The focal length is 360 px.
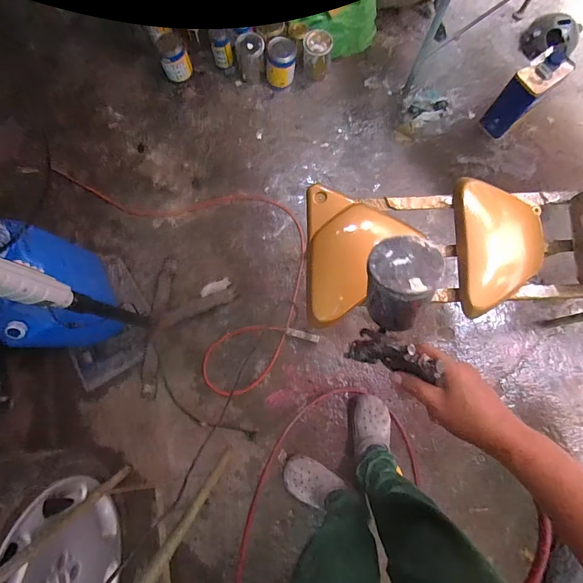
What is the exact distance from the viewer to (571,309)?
1.173 metres

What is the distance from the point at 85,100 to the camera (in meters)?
1.400

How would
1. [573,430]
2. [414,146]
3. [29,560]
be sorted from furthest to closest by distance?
[414,146], [573,430], [29,560]

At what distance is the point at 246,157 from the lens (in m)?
1.329

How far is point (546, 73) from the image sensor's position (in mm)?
1058

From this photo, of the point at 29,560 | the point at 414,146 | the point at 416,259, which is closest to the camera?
the point at 416,259

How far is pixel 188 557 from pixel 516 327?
123.4cm

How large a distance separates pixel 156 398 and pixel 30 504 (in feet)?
1.425

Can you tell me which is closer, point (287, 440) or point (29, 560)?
point (29, 560)

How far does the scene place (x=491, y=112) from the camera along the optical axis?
126.1 centimetres

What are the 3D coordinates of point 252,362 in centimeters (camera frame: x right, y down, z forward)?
(-13.0, 23.5, 118.7)

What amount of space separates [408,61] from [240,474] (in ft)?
5.259

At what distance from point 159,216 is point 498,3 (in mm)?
1463

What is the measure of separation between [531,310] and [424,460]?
596 millimetres

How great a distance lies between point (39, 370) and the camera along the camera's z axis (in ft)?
3.609

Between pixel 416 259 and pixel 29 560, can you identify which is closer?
pixel 416 259

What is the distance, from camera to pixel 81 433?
1137 mm

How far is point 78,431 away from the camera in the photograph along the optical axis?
1.132m

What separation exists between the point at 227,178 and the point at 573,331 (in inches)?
50.01

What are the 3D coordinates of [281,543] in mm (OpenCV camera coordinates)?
(-29, 748, 1069)

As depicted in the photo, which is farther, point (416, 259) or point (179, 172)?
point (179, 172)

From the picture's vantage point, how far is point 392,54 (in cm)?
140.0

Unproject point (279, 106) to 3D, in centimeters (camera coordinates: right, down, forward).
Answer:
(-4.5, -71.1, 138.4)
